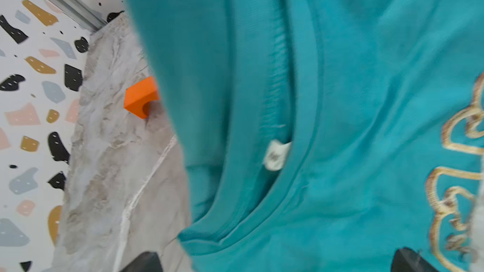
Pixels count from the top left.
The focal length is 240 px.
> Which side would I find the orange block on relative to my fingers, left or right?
left
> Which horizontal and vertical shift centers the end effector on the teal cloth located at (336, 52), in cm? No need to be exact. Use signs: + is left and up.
-3, 6
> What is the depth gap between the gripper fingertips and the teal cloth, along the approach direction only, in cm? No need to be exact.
6
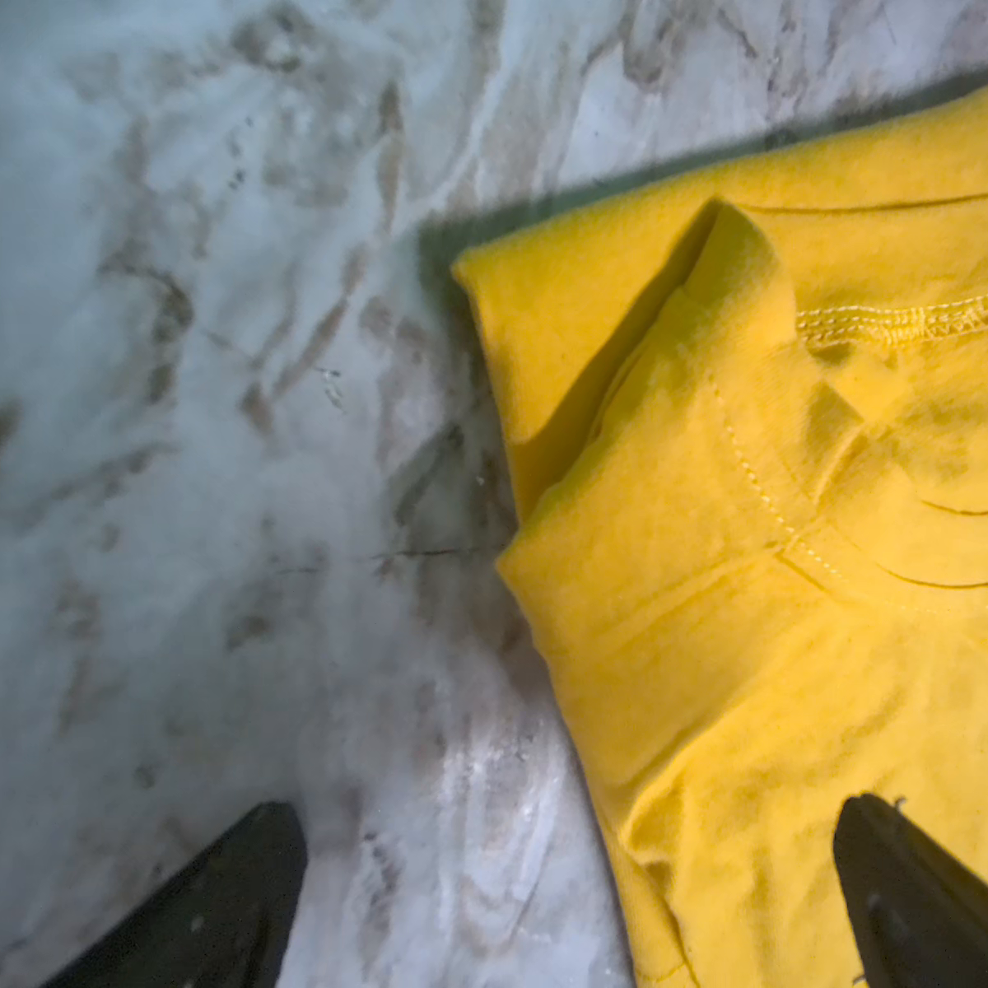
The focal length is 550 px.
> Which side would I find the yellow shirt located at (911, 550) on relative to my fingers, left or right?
right
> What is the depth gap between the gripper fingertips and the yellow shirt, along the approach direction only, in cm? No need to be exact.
5
